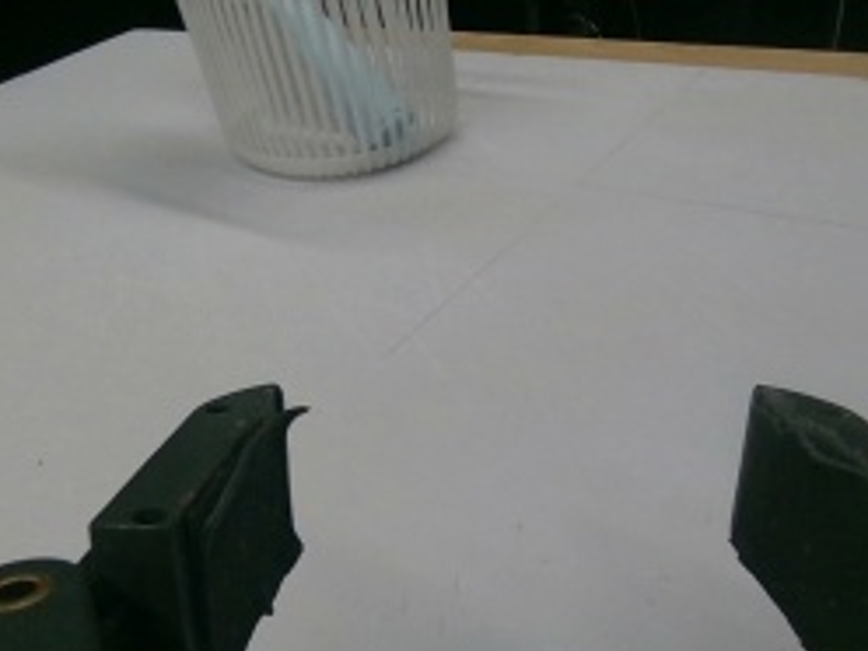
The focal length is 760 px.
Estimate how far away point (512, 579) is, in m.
0.178
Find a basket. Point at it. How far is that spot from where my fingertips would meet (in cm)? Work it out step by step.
Where the fingertips would meet: pixel (514, 464), depth: about 11.2 cm
Basket: pixel (327, 82), depth: about 32.2 cm
Forward = object depth - fingertip depth = 32.2 - 11.2 = 21.0 cm
Right of the fingertips: about -6.2 cm
Down from the fingertips: about -15.0 cm
Straight-line distance = sqrt(forward^2 + right^2 + down^2) = sqrt(21.0^2 + (-6.2)^2 + (-15.0)^2) = 26.5 cm
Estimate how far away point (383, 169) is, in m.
0.359
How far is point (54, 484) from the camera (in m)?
0.223
